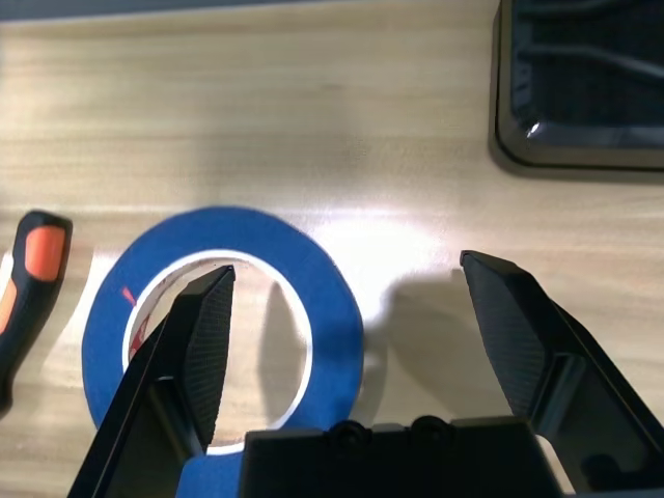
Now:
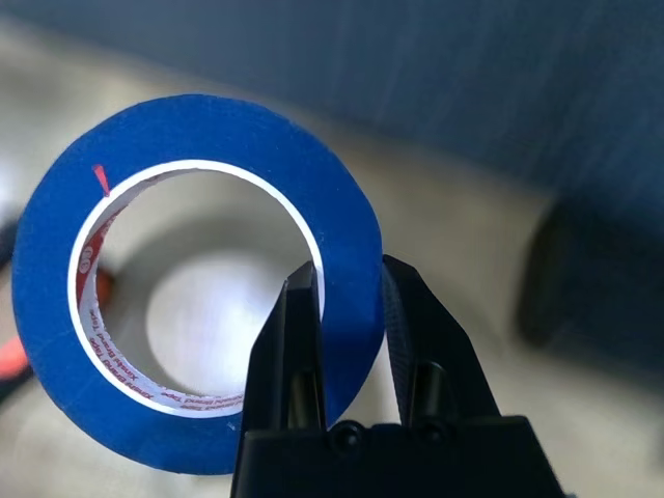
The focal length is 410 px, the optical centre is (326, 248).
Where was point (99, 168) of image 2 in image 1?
moved
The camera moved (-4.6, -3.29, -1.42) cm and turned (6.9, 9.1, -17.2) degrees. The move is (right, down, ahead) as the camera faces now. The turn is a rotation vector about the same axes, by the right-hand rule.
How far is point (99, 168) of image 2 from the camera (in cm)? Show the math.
Match in image 1: it moved, so can't triangulate
Depth ≈ 11.5 cm
